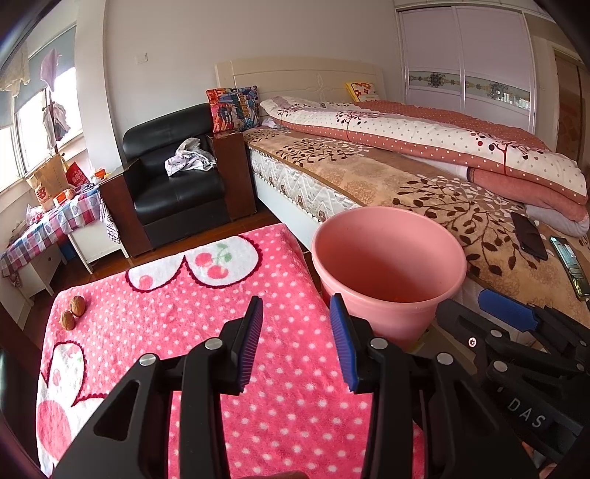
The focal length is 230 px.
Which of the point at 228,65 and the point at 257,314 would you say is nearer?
the point at 257,314

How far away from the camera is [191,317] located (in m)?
0.26

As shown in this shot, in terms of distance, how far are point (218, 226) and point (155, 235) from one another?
0.41 metres

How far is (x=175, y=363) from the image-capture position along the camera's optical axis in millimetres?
71

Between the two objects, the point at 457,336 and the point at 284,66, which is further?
the point at 284,66

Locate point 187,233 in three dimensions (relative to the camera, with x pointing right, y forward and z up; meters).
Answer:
(-0.657, 1.262, 0.058)

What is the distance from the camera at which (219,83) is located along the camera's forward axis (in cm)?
136.8

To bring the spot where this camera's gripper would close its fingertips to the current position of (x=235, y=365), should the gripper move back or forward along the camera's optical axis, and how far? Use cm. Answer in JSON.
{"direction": "back", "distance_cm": 6.1}

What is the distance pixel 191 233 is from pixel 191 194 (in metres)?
0.25

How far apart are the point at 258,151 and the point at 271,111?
48.6 centimetres

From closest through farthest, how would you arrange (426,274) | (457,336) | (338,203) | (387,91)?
(457,336) → (426,274) → (338,203) → (387,91)

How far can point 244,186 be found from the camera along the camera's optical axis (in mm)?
1303

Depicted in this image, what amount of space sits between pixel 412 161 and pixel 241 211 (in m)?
1.04

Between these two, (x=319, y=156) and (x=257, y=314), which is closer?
(x=257, y=314)

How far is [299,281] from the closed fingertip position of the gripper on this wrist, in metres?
0.16

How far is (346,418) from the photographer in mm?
149

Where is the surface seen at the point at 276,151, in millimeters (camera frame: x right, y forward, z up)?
(-81, 898, 384)

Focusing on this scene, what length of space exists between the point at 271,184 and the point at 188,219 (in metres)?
0.54

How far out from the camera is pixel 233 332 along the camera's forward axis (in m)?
0.09

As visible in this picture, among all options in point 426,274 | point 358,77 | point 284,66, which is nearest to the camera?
point 426,274

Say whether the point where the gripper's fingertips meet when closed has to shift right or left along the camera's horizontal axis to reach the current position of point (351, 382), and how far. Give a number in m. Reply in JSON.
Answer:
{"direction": "right", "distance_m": 0.019}

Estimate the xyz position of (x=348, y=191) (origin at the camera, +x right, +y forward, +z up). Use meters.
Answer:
(0.133, 0.553, 0.130)

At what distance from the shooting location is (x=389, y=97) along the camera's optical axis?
2.11 meters

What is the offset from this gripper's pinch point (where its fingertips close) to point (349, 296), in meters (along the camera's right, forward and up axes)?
(0.056, 0.099, -0.021)

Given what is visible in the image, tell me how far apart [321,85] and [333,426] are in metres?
2.23

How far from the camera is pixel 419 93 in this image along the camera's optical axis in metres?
2.09

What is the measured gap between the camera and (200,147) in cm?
138.9
